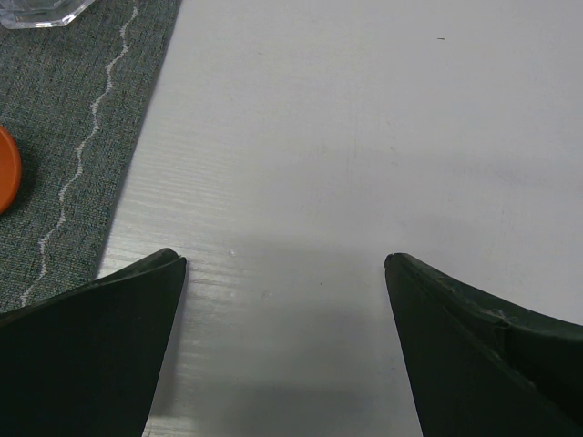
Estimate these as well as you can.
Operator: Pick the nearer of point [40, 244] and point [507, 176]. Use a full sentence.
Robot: Of point [40, 244] and point [507, 176], the lower depth value goes to point [40, 244].
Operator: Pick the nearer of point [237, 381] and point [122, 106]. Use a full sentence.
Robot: Of point [237, 381] and point [122, 106], the lower depth value goes to point [237, 381].
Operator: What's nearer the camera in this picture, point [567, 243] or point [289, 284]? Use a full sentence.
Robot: Of point [567, 243] and point [289, 284], nearest the camera position is point [289, 284].
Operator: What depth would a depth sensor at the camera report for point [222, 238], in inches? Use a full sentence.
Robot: The image puts point [222, 238] at a depth of 6.2 inches.
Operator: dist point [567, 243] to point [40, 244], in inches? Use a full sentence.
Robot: Taking depth into account, point [567, 243] and point [40, 244] are 9.7 inches apart.
